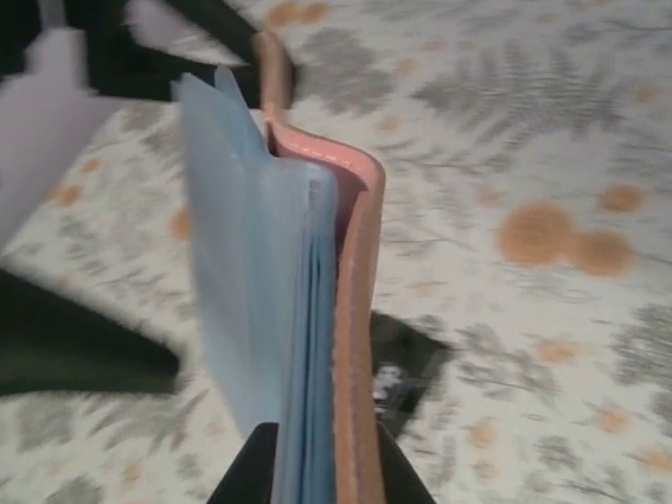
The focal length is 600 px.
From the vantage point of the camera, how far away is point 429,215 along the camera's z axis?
1.392 feet

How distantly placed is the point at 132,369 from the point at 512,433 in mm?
276

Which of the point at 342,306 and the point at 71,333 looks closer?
the point at 342,306

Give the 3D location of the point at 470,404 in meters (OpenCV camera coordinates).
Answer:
(0.079, 0.090, 0.356)

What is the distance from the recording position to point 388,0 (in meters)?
0.544

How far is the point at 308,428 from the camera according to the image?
0.074 meters

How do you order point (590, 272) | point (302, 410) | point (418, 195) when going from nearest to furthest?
point (302, 410), point (590, 272), point (418, 195)

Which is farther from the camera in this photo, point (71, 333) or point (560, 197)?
point (560, 197)

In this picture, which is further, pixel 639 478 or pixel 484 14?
pixel 484 14

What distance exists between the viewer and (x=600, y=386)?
0.332m

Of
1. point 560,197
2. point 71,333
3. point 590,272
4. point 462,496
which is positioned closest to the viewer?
point 71,333

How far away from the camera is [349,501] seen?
65 mm

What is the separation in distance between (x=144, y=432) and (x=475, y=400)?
0.245 metres

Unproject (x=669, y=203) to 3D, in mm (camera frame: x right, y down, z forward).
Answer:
(199, -29, 360)

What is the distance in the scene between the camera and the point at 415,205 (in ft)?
1.422

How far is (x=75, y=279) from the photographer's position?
54.8 centimetres

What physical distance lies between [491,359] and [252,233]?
0.279 meters

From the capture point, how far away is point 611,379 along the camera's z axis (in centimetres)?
33.1

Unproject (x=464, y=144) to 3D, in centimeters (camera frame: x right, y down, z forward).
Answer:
(9.3, -7.9, 44.0)

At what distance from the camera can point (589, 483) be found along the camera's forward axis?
313mm

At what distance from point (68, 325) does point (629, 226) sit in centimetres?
34.3

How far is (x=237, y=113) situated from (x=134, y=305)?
16.48 inches

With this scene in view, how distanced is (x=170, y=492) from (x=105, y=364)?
1.108ft
